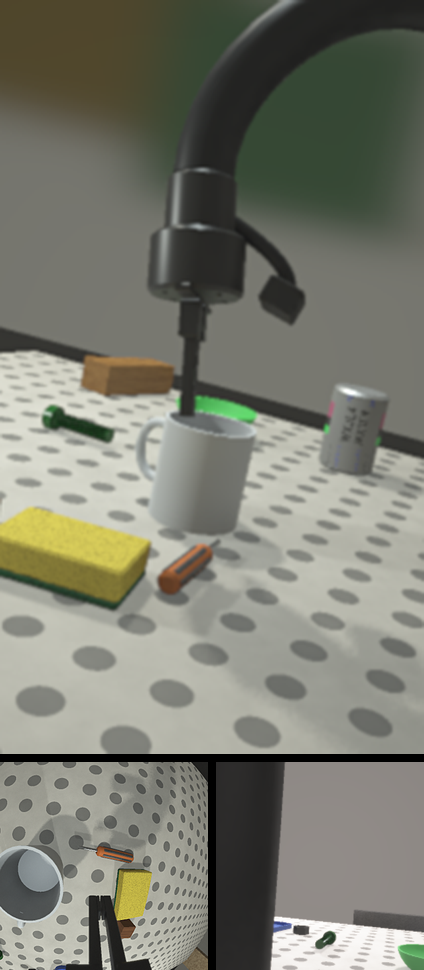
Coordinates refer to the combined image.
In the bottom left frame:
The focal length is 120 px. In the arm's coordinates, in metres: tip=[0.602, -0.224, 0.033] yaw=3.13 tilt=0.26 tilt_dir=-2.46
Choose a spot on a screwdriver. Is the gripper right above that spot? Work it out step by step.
Screwdriver: at (111, 854)
Going straight down, the gripper lands at: (81, 872)
Gap right in the picture ≈ 0.048 m
Gap up in the picture ≈ 0.036 m
Picture right, in the arm's axes = (cos(yaw), sin(yaw)) = (cos(3.13), sin(3.13)) = (-1.000, 0.012)
Picture up, in the arm's axes = (-sin(yaw), cos(yaw)) = (-0.012, -1.000)
Move = gap right · picture right + gap up · picture up = 0.048 · (-1.000, 0.012) + 0.036 · (-0.012, -1.000) = (-0.048, -0.035) m
Target = tip + move = (0.602, -0.224) + (-0.048, -0.035) = (0.554, -0.259) m
Distance to move = √((-0.048)² + (-0.035)²) = 0.059 m
Lined up (within 0.02 m)? 0.059 ≥ 0.02, so no
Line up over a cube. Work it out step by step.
Cube: at (125, 928)
Going straight down, the gripper lands at: (81, 872)
Gap right in the picture ≈ 0.087 m
Gap up in the picture ≈ -0.118 m
Picture right, in the arm's axes = (cos(yaw), sin(yaw)) = (cos(3.13), sin(3.13)) = (-1.000, 0.012)
Picture up, in the arm's axes = (-sin(yaw), cos(yaw)) = (-0.012, -1.000)
Move = gap right · picture right + gap up · picture up = 0.087 · (-1.000, 0.012) + (-0.118) · (-0.012, -1.000) = (-0.086, 0.119) m
Target = tip + move = (0.602, -0.224) + (-0.086, 0.119) = (0.516, -0.105) m
Distance to move = √((-0.086)² + 0.119²) = 0.147 m
Lined up already (within 0.02 m)? 0.147 ≥ 0.02, so no
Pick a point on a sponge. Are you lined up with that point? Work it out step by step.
Sponge: at (131, 893)
Going straight down, the gripper lands at: (81, 872)
Gap right in the picture ≈ 0.089 m
Gap up in the picture ≈ -0.036 m
Picture right, in the arm's axes = (cos(yaw), sin(yaw)) = (cos(3.13), sin(3.13)) = (-1.000, 0.012)
Picture up, in the arm's axes = (-sin(yaw), cos(yaw)) = (-0.012, -1.000)
Move = gap right · picture right + gap up · picture up = 0.089 · (-1.000, 0.012) + (-0.036) · (-0.012, -1.000) = (-0.089, 0.037) m
Target = tip + move = (0.602, -0.224) + (-0.089, 0.037) = (0.513, -0.187) m
Distance to move = √((-0.089)² + 0.037²) = 0.096 m
Lined up (within 0.02 m)? 0.096 ≥ 0.02, so no
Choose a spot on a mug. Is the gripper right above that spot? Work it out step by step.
Mug: at (27, 883)
Going straight down, the gripper lands at: (81, 872)
Gap right in the picture ≈ -0.100 m
Gap up in the picture ≈ -0.012 m
Picture right, in the arm's axes = (cos(yaw), sin(yaw)) = (cos(3.13), sin(3.13)) = (-1.000, 0.012)
Picture up, in the arm's axes = (-sin(yaw), cos(yaw)) = (-0.012, -1.000)
Move = gap right · picture right + gap up · picture up = -0.100 · (-1.000, 0.012) + (-0.012) · (-0.012, -1.000) = (0.100, 0.011) m
Target = tip + move = (0.602, -0.224) + (0.100, 0.011) = (0.702, -0.213) m
Distance to move = √(0.100² + 0.011²) = 0.101 m
Lined up (within 0.02 m)? 0.101 ≥ 0.02, so no
